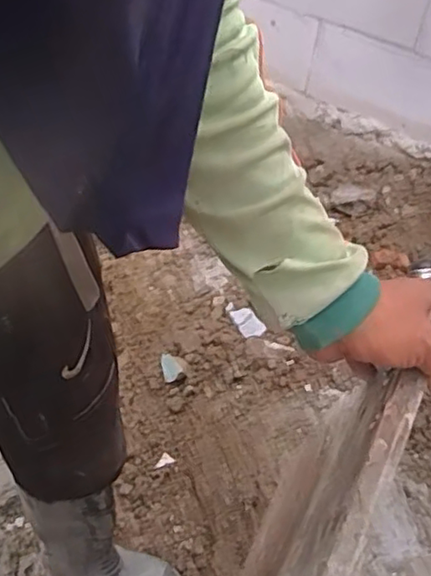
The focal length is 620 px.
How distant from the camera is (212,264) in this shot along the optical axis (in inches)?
56.09

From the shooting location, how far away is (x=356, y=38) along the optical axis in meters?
1.635

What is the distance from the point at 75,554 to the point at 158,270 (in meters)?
0.657

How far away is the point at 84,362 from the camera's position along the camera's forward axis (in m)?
0.571

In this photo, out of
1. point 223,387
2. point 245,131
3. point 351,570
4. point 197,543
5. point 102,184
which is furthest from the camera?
point 223,387

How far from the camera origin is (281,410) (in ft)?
3.762

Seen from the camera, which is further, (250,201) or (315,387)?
(315,387)

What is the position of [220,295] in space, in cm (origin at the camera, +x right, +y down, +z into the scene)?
(1.1, 2.0, 135.6)

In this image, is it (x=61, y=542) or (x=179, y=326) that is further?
(x=179, y=326)

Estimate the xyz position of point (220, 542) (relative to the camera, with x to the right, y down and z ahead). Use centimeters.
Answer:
(0.9, 44.9, 105.2)

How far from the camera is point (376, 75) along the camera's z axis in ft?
5.414

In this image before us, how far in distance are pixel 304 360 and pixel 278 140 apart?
0.849m

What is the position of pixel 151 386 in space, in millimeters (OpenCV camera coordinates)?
(-137, 211, 1305)

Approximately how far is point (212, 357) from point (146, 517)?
0.340m

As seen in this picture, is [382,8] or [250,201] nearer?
[250,201]

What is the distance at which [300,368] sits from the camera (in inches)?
47.17

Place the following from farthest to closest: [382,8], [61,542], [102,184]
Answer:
1. [382,8]
2. [61,542]
3. [102,184]

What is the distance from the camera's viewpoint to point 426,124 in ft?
5.384

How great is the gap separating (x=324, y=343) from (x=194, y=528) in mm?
817

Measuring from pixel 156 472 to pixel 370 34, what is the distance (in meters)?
1.182

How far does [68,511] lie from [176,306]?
22.66 inches

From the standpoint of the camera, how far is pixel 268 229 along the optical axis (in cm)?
40.4

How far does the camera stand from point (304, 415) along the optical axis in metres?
1.130
